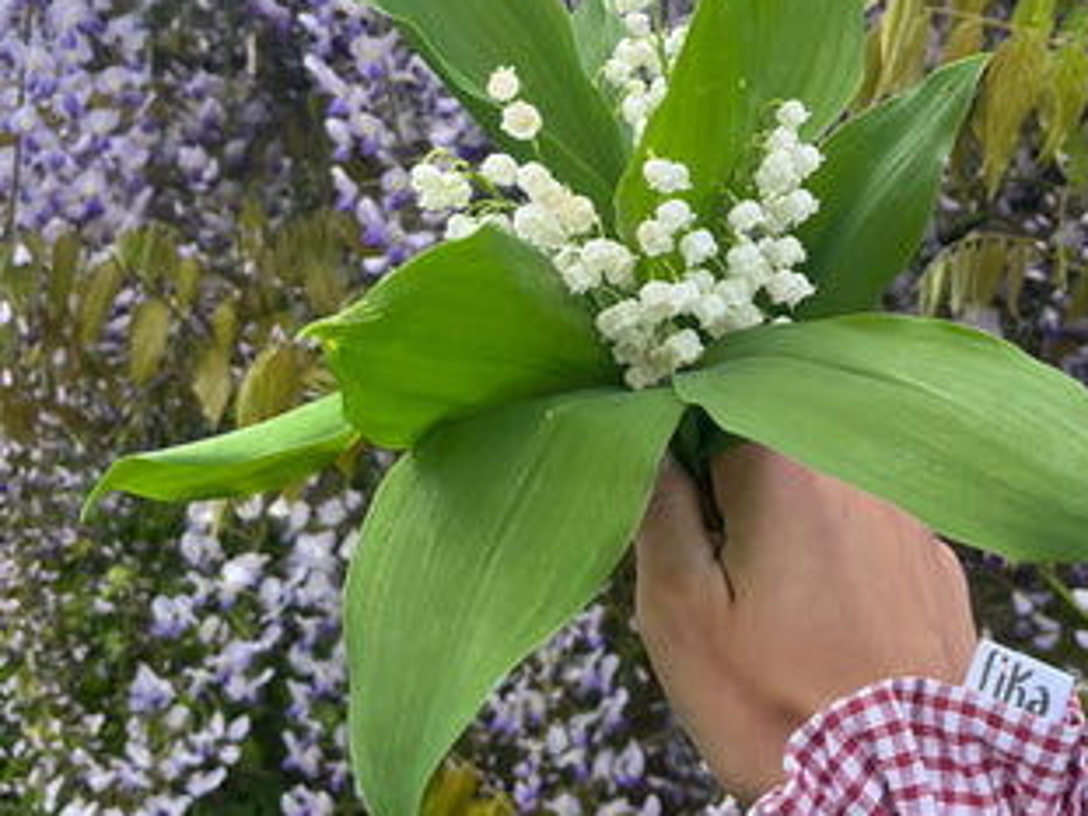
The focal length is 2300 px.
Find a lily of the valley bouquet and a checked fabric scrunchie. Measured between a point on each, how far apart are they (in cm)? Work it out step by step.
Lily of the valley bouquet: at (641, 302), depth ~ 58.6 cm
Checked fabric scrunchie: at (939, 796), depth ~ 59.0 cm
Difference in the image plane ~ 14.8 cm
Depth difference = 59.0 - 58.6 = 0.4 cm
Total distance = sqrt(difference in the image plane**2 + depth difference**2) = sqrt(14.8**2 + 0.4**2) = 14.8 cm
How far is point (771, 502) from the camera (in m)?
0.610
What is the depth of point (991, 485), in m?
0.538
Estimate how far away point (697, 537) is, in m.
0.620
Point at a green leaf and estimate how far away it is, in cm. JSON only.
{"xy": [946, 436], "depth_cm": 54.7}
